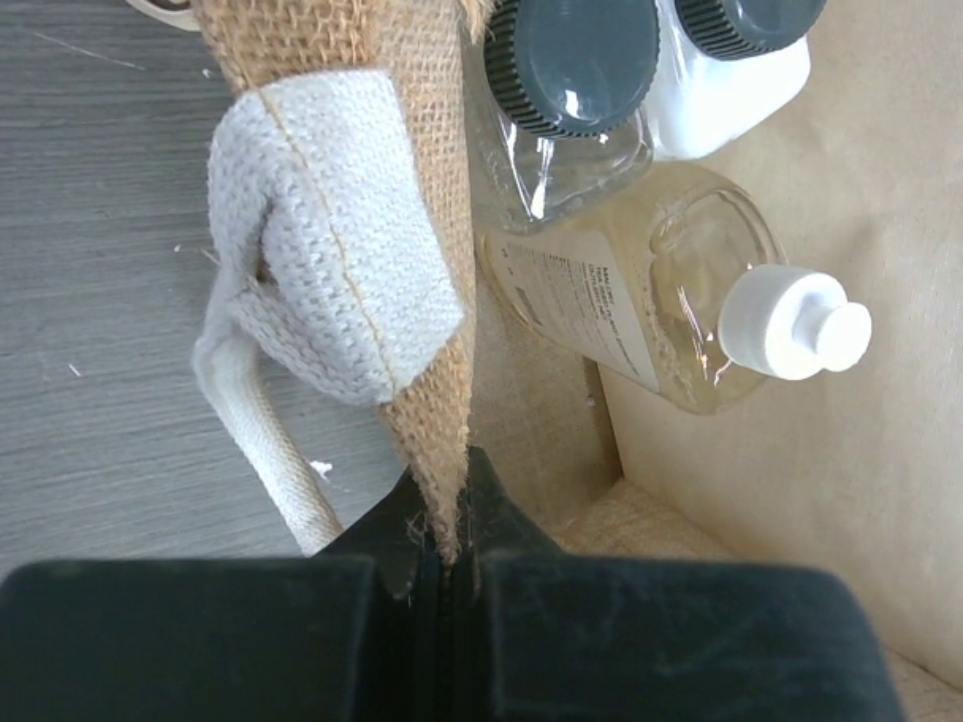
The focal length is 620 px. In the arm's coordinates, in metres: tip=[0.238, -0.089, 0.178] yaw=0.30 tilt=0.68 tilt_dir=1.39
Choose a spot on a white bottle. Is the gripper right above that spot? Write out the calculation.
White bottle: pixel (732, 62)
Where the gripper would land: (328, 320)
Gap right in the picture ~ 0.073 m
Gap up in the picture ~ 0.093 m
Picture right, in the arm's axes = (cos(yaw), sin(yaw)) = (cos(0.30), sin(0.30)) = (0.955, 0.296)
Picture up, in the arm's axes = (-sin(yaw), cos(yaw)) = (-0.296, 0.955)
Move = gap right * picture right + gap up * picture up = 0.073 * (0.955, 0.296) + 0.093 * (-0.296, 0.955) = (0.042, 0.110) m
Target = tip + move = (0.238, -0.089) + (0.042, 0.110) = (0.280, 0.021) m
Distance to move = sqrt(0.042**2 + 0.110**2) = 0.118 m
Lined up (within 0.02 m)? 0.118 >= 0.02, so no
